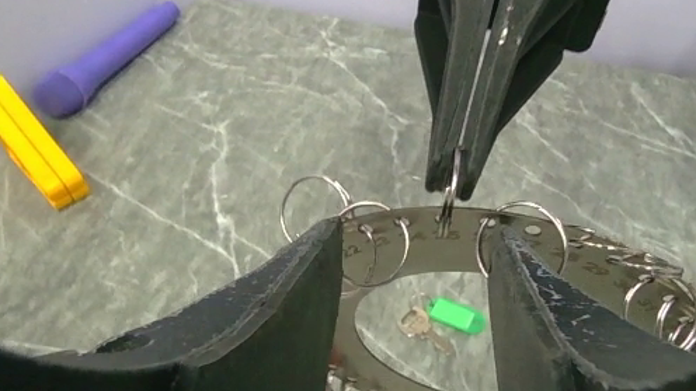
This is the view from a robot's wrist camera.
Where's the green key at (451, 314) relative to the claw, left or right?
It's right for the green key at (451, 314).
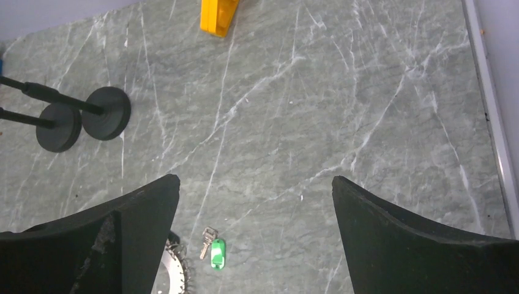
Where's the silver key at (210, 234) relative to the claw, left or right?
It's left for the silver key at (210, 234).
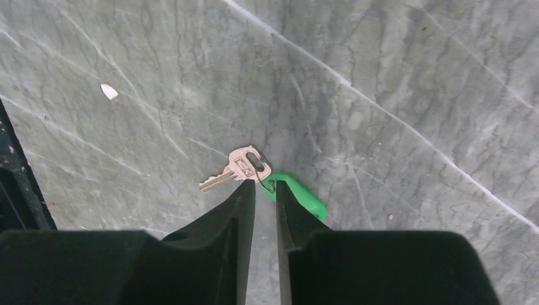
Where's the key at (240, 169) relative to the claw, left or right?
It's left for the key at (240, 169).
